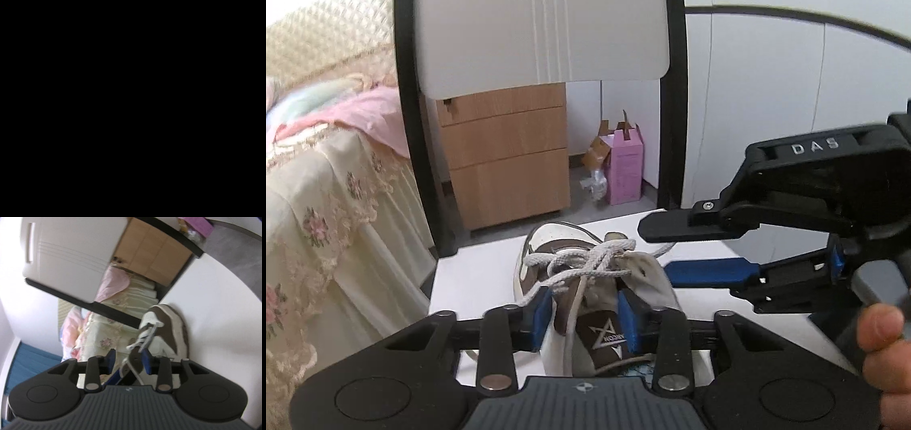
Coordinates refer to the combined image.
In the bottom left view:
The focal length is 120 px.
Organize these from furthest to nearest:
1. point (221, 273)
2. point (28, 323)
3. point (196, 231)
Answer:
1. point (28, 323)
2. point (196, 231)
3. point (221, 273)

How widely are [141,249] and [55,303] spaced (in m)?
1.48

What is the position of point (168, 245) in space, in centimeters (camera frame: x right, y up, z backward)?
(28.7, 55.7, -72.3)

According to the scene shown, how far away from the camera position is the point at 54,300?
1.57 m

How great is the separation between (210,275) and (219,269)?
0.02 meters

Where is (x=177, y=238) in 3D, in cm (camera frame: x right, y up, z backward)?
(10.9, 18.6, -20.8)

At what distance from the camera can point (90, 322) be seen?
0.66 metres

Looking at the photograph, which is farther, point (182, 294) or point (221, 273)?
point (182, 294)

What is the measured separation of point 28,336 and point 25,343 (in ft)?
1.90

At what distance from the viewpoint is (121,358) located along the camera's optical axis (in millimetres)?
522

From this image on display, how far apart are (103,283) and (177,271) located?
599 millimetres

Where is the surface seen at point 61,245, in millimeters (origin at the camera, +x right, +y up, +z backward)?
(-181, 208, -245)

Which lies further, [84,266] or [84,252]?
[84,266]

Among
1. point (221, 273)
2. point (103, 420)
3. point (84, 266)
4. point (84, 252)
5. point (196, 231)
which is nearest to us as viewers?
point (103, 420)

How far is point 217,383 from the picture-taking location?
0.05 metres

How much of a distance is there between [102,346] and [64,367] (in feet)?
1.53

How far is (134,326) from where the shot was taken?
44.5 cm

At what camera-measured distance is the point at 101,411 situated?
3.9cm

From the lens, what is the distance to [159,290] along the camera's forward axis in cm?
108.2

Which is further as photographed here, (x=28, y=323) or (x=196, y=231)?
(x=28, y=323)

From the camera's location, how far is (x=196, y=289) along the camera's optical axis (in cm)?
22.2

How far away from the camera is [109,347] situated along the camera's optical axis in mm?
536
